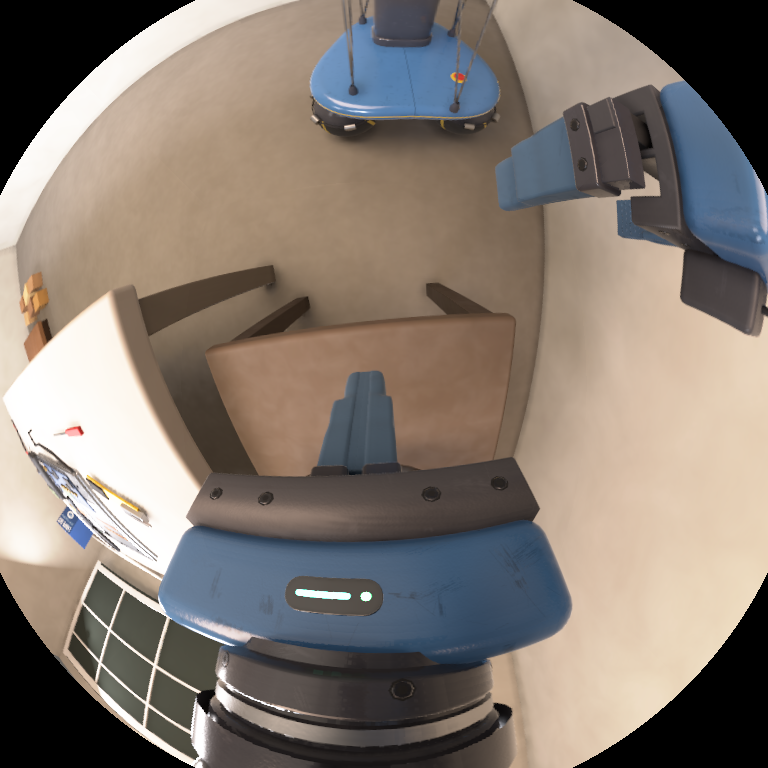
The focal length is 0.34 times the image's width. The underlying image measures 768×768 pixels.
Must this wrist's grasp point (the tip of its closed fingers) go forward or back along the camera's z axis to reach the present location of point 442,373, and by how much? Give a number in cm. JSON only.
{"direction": "forward", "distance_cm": 26.9}

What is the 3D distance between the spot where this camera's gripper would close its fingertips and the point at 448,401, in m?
0.322

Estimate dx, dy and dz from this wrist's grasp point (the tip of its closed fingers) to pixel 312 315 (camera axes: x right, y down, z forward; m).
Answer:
(-0.271, -0.274, 0.808)

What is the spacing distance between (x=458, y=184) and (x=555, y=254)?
458 mm

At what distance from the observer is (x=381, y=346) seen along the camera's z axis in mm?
398

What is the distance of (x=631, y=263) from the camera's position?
1.356 ft

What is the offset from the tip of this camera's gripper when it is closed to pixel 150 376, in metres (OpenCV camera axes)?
(-0.346, -0.016, 0.126)

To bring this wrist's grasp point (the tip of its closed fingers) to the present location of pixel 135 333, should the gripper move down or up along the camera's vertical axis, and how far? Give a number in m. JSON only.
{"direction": "up", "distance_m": 0.078}

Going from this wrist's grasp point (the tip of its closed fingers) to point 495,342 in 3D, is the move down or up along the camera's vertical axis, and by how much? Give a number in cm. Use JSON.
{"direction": "up", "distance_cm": 7.4}

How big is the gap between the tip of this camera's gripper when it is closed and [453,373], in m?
0.299

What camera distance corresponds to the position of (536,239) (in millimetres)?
806

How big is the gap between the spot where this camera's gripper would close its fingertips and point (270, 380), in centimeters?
33.0

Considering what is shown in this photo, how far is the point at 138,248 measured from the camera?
72.6cm

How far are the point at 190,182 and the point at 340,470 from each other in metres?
1.321

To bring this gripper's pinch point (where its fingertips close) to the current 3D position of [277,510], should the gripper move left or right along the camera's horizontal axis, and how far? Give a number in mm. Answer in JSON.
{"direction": "left", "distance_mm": 18}

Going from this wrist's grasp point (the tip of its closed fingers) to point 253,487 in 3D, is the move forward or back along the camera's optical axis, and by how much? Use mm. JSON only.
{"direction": "back", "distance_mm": 91}

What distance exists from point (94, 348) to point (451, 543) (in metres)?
0.515

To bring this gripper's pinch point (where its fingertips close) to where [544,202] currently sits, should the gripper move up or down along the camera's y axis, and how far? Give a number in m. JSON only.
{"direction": "up", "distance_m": 0.083}

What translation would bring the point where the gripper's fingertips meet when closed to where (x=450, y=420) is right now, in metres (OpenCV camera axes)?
(0.134, 0.064, 0.317)

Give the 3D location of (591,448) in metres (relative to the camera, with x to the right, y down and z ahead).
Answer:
(0.733, 0.228, 0.685)
